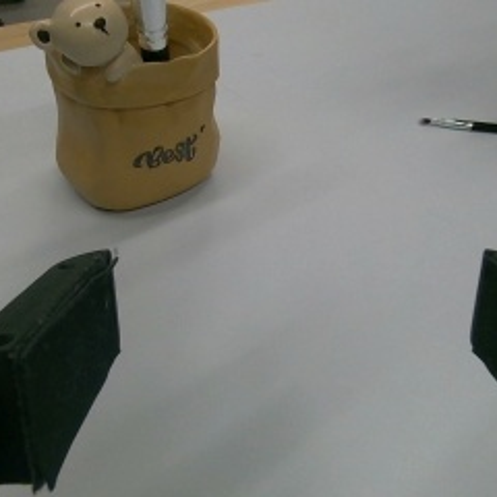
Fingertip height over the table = 7.9 centimetres
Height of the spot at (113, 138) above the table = 4.6 centimetres
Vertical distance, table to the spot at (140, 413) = 0.0 centimetres
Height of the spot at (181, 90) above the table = 6.4 centimetres
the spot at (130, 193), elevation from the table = 1.6 centimetres
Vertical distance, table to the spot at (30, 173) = 0.0 centimetres
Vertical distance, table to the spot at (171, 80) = 6.9 centimetres
